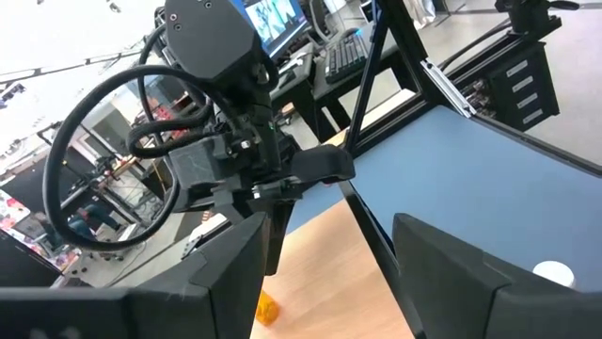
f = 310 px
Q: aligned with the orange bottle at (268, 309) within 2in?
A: nope
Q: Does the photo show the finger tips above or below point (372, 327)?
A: above
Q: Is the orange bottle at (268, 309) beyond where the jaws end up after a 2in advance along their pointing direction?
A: yep
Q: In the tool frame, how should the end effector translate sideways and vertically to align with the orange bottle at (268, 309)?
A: 1.6in to the left, then 5.6in down
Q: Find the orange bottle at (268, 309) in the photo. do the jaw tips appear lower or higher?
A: higher
